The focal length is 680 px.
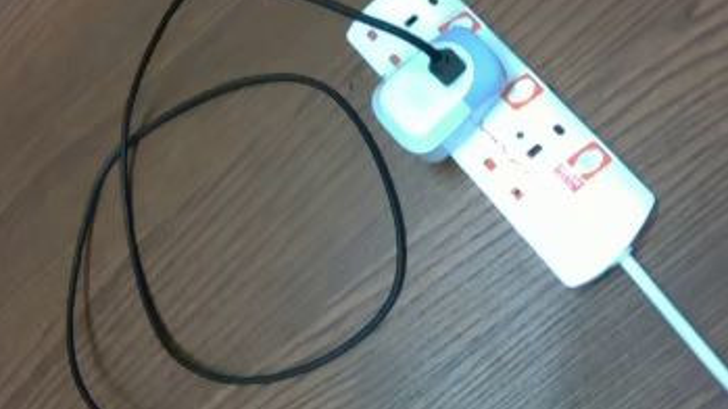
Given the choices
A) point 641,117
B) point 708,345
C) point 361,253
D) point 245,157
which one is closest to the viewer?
point 708,345

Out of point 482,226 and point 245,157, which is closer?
point 482,226

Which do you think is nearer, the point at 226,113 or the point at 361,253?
the point at 361,253

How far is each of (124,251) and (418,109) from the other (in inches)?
9.52

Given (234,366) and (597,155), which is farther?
(234,366)

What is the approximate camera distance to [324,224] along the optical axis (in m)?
0.426

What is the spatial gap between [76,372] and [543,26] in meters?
0.382

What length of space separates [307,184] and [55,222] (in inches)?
7.88

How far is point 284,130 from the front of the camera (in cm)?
44.6

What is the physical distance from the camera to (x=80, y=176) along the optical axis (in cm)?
49.7

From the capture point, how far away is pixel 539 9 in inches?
15.81

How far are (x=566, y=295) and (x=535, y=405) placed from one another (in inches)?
2.49

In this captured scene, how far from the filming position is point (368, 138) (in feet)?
1.387

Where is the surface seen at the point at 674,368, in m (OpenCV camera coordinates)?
(0.163, 0.086, 0.345)

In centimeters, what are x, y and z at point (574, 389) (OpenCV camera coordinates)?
(11.4, 10.0, 36.0)

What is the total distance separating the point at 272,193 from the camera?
44.2 cm

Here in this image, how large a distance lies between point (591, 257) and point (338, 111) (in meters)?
0.183

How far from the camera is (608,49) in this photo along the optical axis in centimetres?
38.4

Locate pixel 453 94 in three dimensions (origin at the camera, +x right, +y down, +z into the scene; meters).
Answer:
(0.046, -0.056, 0.348)

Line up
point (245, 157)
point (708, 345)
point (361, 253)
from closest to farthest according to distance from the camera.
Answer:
1. point (708, 345)
2. point (361, 253)
3. point (245, 157)

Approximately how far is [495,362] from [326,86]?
0.201 m

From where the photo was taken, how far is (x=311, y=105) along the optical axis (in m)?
0.443

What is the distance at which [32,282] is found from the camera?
19.53 inches
